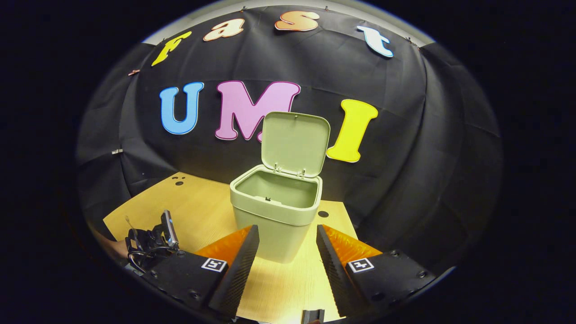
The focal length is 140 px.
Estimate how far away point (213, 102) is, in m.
0.523
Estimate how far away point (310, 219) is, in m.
0.261
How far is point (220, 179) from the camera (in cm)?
78.5
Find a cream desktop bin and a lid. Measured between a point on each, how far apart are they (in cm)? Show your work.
Cream desktop bin: at (276, 191), depth ≈ 50.1 cm
Lid: at (294, 132), depth ≈ 39.3 cm
Gap in the image plane ≈ 21.9 cm
Depth gap = 50.1 − 39.3 = 10.8 cm
Total distance = √(gap in the image plane² + depth gap²) = √(21.9² + 10.8²) = 24.4 cm
